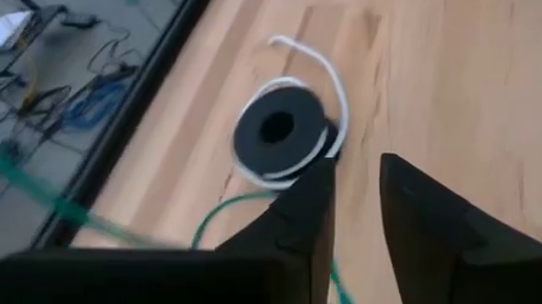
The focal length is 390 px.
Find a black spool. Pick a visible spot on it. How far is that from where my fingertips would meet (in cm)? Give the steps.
Where the fingertips would meet: at (360, 176), depth ≈ 11.0 cm
Black spool: at (279, 128), depth ≈ 26.9 cm
Forward = object depth − fingertip depth = 26.9 − 11.0 = 15.9 cm
Right of the fingertips ≈ -4.1 cm
Down from the fingertips ≈ -0.5 cm
Straight-line distance = √(forward² + right² + down²) = √(15.9² + (-4.1)² + (-0.5)²) = 16.4 cm
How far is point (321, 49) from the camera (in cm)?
34.0
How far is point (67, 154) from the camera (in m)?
1.656
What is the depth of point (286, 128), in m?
0.268
